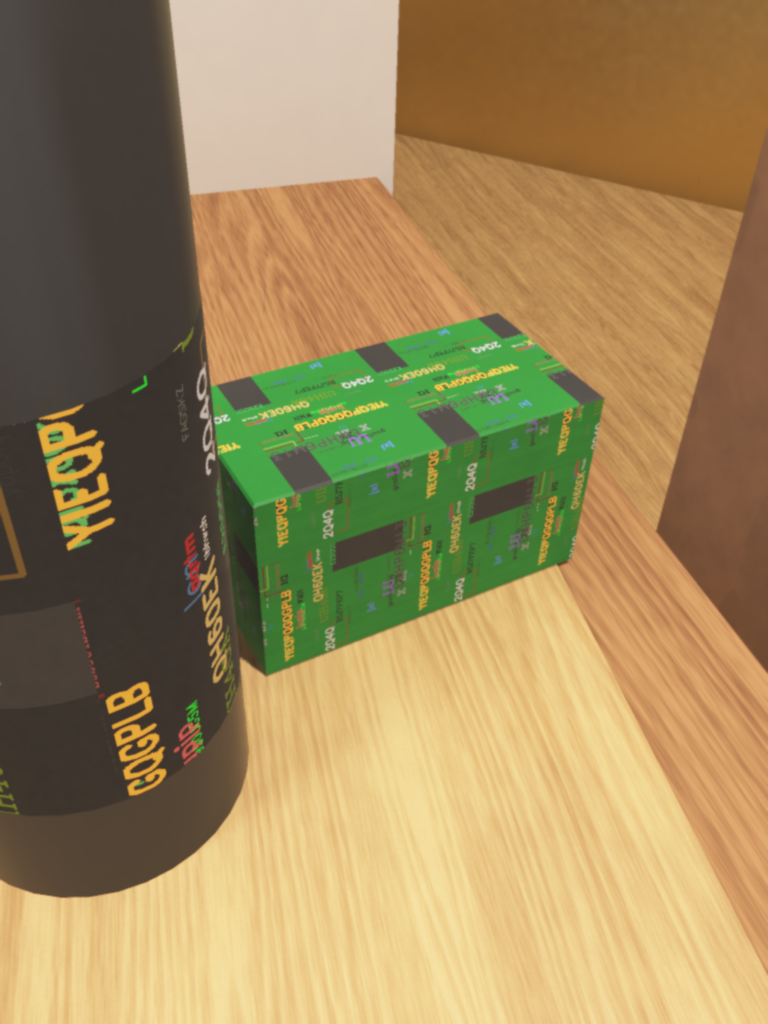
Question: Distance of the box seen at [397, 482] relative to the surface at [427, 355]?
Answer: The surface at [427, 355] and the box seen at [397, 482] sit about 6.3 cm from each other.

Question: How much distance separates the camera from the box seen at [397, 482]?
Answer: The distance between the lens and the box seen at [397, 482] is 30.1 cm.

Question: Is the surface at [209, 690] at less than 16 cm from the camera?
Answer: No

